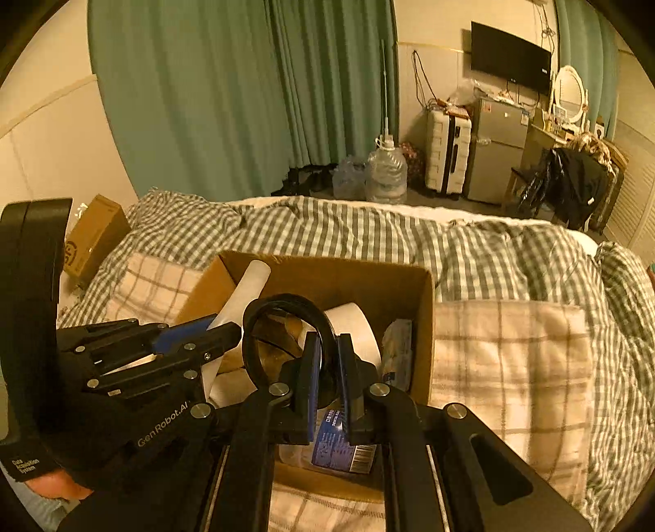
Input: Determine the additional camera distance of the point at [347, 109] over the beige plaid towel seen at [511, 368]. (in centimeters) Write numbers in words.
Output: one hundred fifty-five centimetres
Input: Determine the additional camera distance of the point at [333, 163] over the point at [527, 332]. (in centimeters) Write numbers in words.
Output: one hundred ninety-three centimetres
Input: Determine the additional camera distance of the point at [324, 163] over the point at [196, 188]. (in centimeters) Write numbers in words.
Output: one hundred thirteen centimetres
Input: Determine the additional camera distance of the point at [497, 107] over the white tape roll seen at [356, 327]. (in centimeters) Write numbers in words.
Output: eighty-nine centimetres
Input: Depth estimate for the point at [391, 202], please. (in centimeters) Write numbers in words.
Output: one hundred fifty-six centimetres
